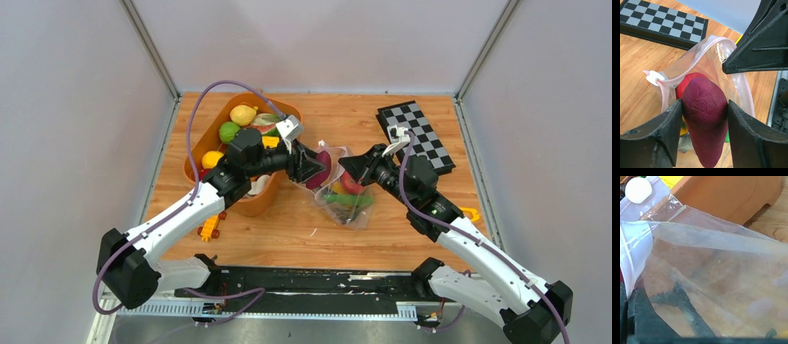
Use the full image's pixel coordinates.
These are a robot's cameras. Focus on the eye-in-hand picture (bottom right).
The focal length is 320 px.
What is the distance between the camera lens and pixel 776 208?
478mm

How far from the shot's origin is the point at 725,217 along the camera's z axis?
0.425 m

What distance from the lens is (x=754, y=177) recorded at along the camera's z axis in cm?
41.3

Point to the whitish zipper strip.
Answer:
(628, 252)

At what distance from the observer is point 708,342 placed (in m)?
0.034

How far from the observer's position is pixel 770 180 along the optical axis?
1.449 ft

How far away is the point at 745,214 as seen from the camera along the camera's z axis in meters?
0.450
